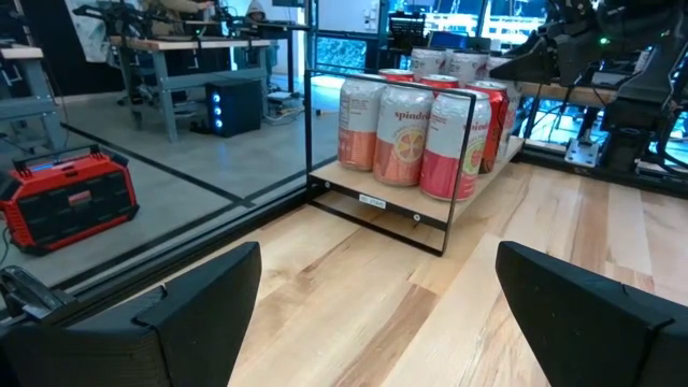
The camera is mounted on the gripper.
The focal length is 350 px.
If the red can at [498, 89] were pushed to the left in the image, would it end up nearer the photo's centre? Return JSON.

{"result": "yes"}

If the photo is rotated 180 degrees, on which side of the white Spindrift can at [361, 91] does the red can at [498, 89] appear, right or left? Return JSON.

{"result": "left"}

